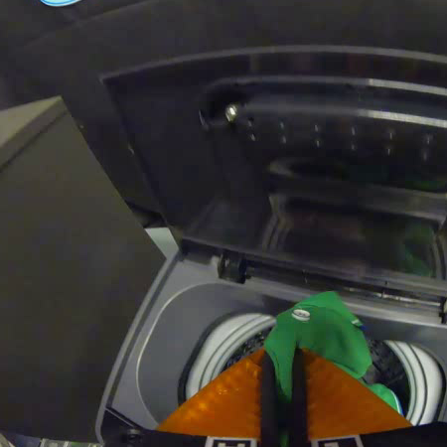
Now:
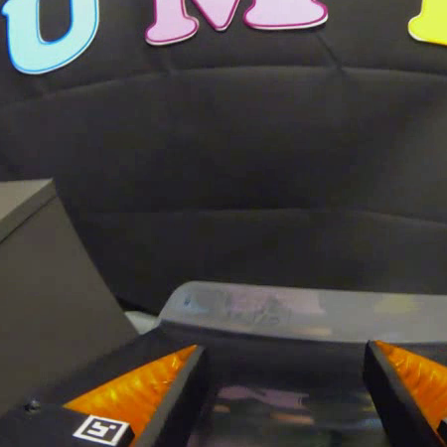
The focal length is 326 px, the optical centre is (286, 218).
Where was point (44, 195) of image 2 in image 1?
[53, 112]
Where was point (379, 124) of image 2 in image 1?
[438, 47]
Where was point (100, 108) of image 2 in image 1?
[136, 30]
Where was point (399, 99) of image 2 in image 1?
out of view
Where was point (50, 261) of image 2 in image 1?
[58, 186]
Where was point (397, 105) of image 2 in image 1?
out of view
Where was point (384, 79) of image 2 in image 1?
[443, 1]
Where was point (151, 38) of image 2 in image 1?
out of view
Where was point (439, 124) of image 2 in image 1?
out of view
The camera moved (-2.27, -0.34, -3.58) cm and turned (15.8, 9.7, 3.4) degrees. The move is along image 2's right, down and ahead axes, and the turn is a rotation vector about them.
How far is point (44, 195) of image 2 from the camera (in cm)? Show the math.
Same point in image 1: (53, 112)
Lens distortion: too large to triangulate
Estimated depth ~ 21.5 cm
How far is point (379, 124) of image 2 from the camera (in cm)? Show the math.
Same point in image 1: (438, 47)
Lens distortion: too large to triangulate
Estimated depth ~ 61.4 cm
